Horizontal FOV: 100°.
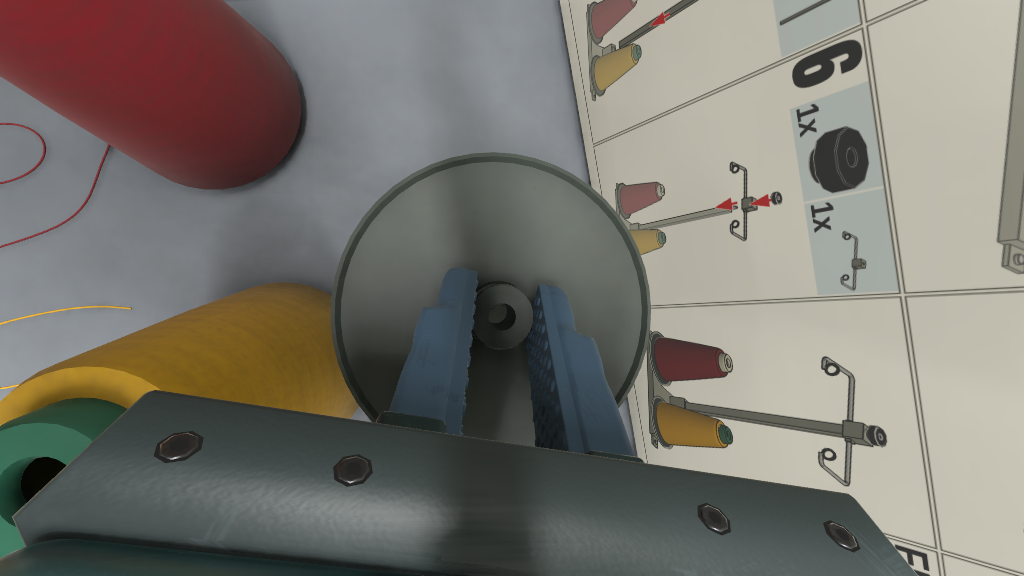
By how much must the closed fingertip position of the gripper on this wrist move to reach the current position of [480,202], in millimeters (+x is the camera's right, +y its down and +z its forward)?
(-8, -36, 3)

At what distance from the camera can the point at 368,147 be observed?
0.836ft

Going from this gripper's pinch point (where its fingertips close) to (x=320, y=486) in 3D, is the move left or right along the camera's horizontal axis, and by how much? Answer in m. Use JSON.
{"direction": "left", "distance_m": 0.020}

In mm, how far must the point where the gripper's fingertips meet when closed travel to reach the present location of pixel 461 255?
22

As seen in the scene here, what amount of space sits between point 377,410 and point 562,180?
0.106 meters

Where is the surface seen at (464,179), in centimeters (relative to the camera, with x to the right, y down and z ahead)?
(-1.7, -3.9, 15.5)

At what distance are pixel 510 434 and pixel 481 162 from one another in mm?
100

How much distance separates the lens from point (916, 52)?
5.89 inches

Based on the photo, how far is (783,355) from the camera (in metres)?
0.199

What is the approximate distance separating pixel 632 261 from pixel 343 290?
0.347 feet

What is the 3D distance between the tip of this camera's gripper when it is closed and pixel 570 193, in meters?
0.048

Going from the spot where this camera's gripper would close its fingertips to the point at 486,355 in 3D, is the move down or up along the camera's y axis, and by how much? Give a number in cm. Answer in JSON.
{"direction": "down", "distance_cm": 2.0}

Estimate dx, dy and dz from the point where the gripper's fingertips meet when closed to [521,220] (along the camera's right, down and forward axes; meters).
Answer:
(0.007, -0.029, 0.005)

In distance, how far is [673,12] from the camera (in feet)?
0.695

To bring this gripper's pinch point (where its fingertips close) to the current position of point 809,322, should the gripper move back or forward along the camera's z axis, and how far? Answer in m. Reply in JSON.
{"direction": "forward", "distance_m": 0.036}

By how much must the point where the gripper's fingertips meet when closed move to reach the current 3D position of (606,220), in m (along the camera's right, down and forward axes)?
(0.039, -0.030, 0.010)

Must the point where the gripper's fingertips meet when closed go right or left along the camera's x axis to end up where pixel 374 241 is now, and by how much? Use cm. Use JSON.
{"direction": "left", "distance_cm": 4.5}

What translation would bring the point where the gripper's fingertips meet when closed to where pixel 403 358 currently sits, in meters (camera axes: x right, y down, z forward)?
(-0.035, 0.020, 0.001)

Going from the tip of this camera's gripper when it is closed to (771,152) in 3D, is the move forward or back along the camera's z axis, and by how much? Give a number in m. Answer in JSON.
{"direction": "forward", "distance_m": 0.036}

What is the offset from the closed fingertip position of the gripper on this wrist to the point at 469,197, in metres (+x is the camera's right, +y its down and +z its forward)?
(-0.012, -0.037, 0.003)
